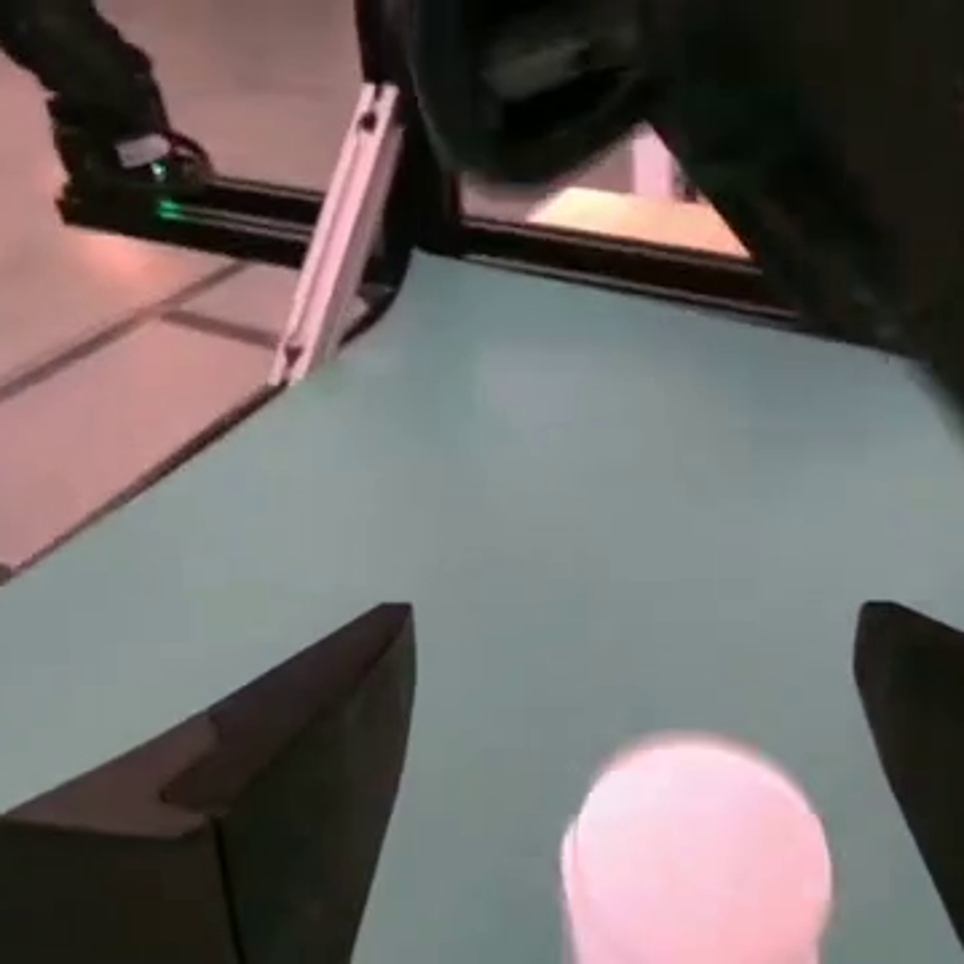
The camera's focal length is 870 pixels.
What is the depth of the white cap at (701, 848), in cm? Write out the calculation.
Real size ≈ 3.6 cm
Edge pixels: (563, 848), (826, 848)
Size in the image = 826 - 563 = 263 px
Depth = focal length * real size / size in the image = 870 * 3.6 / 263 = 11.9 cm
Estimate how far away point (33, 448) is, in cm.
180.9
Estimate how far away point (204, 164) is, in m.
0.554
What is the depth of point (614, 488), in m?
0.320
